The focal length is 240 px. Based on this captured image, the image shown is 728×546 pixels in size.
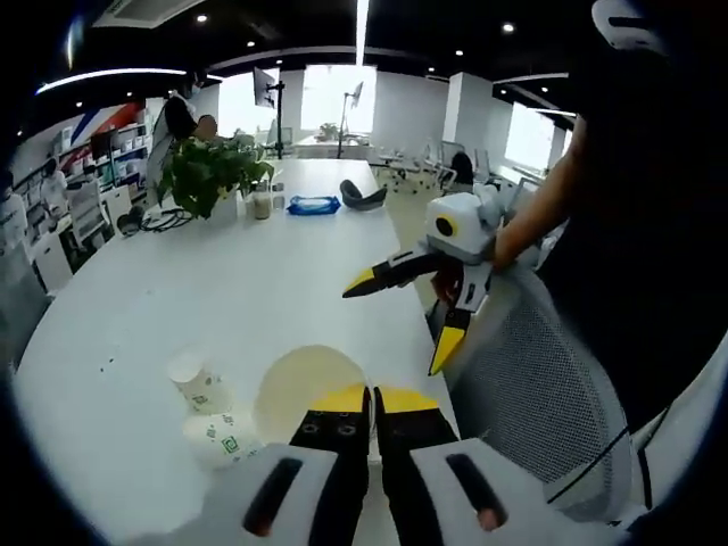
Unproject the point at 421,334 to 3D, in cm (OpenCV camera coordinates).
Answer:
(8.8, 10.7, 39.6)

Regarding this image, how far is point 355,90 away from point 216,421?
322.6 centimetres

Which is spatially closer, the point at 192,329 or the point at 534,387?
the point at 534,387

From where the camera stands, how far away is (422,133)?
4864 mm

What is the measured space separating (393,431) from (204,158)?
760 mm

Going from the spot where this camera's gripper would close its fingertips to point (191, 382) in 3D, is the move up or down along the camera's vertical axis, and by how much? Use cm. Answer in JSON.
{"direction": "down", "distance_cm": 7.1}

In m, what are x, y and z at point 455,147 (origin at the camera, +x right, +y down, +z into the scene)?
(1.098, -1.598, 2.641)

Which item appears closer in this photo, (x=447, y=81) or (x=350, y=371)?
(x=350, y=371)

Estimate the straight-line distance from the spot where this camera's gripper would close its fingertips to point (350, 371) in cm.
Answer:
1.0

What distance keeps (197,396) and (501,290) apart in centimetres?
44.0

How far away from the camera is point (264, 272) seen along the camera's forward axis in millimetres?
496

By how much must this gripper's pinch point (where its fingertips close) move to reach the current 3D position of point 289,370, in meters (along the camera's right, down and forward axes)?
(-0.043, 0.006, 0.000)

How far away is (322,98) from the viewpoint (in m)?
4.413

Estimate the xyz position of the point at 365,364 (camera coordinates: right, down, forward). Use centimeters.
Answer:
(-0.6, 13.7, 33.9)

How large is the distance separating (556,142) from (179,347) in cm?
714.1

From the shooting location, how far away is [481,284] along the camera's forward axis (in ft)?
0.797

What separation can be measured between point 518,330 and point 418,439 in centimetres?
30.9

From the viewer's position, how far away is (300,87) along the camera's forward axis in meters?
4.245

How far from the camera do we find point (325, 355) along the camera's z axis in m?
0.129

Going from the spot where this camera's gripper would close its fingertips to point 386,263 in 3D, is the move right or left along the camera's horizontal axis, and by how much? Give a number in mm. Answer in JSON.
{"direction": "right", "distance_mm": 23}

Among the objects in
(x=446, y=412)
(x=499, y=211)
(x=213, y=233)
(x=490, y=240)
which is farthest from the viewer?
(x=213, y=233)

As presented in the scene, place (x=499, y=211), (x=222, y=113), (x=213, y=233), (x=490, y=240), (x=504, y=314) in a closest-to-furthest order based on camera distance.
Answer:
(x=499, y=211)
(x=490, y=240)
(x=504, y=314)
(x=213, y=233)
(x=222, y=113)

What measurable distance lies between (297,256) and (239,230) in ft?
0.858

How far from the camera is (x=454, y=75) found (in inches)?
144.64

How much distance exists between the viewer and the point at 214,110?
4018 millimetres

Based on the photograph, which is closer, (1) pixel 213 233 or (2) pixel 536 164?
(1) pixel 213 233

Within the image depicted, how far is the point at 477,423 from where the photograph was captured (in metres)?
0.283
